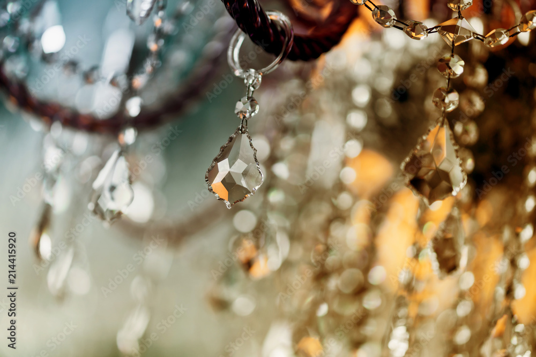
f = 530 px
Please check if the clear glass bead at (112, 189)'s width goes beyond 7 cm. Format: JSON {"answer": false}
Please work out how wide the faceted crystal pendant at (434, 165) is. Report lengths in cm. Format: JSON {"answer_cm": 3.5}
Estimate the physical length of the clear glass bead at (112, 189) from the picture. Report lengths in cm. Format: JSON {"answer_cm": 5.3}
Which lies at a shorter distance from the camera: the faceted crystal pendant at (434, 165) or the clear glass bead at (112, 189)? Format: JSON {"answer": "faceted crystal pendant"}
